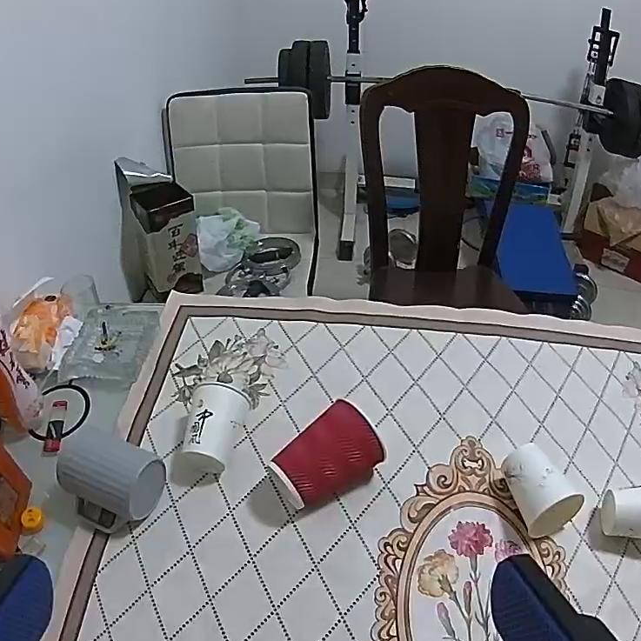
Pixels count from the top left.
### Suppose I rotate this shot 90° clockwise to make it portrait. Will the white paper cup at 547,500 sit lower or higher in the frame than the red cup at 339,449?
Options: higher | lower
lower

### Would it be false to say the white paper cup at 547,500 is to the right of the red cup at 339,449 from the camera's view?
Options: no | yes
no

